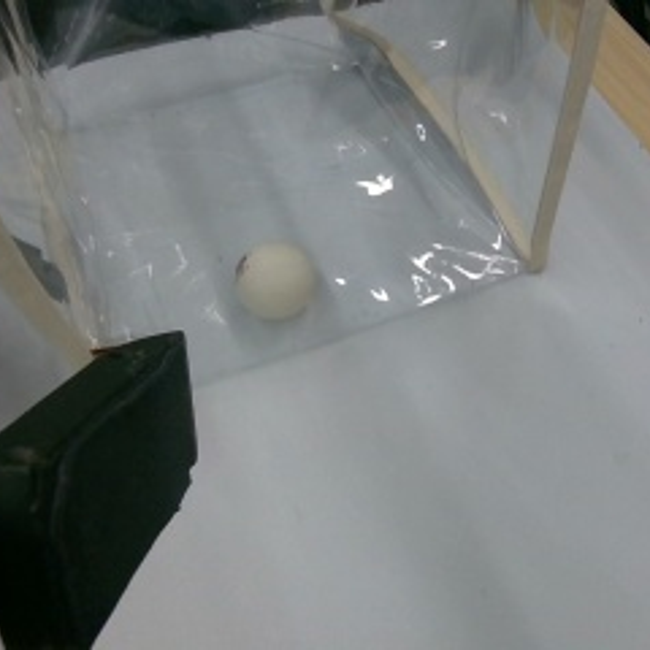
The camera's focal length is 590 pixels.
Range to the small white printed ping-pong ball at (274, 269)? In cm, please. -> That's 29.2 cm.
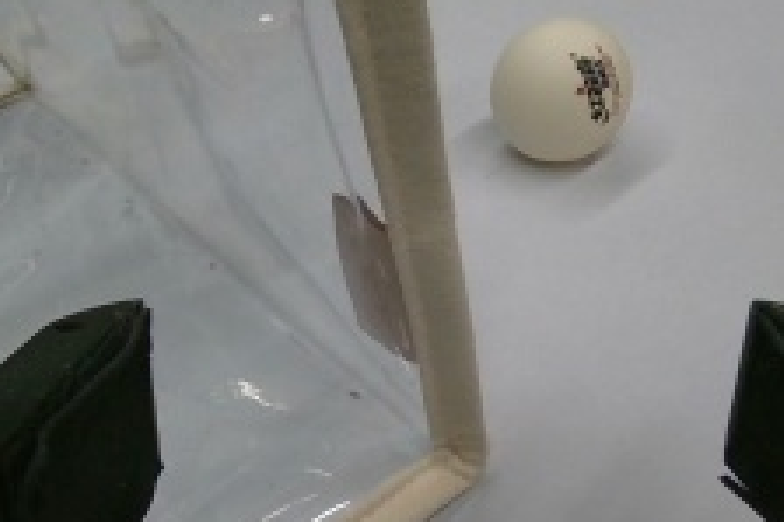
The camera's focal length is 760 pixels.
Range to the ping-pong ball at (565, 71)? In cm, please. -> That's 20.3 cm.
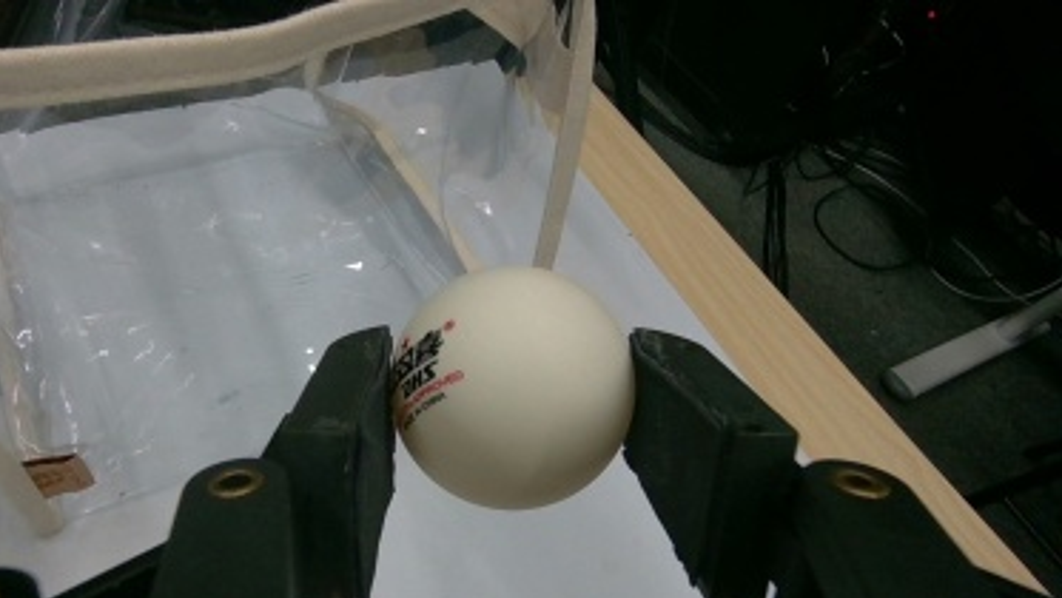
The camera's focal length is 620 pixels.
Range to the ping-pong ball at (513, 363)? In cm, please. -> That's 8.1 cm.
